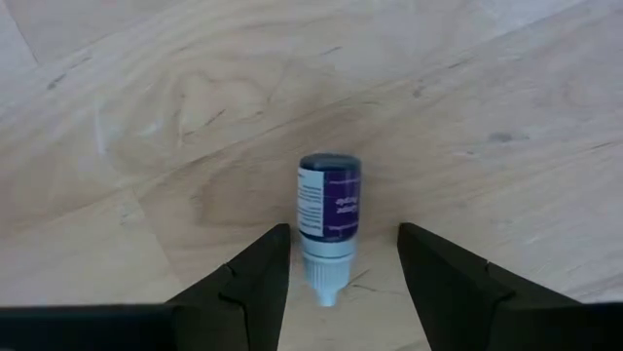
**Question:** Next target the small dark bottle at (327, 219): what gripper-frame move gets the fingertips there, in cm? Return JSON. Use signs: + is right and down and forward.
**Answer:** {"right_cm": -0.6, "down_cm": -1.0, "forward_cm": -0.9}

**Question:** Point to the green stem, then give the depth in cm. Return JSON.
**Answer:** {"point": null, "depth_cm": null}

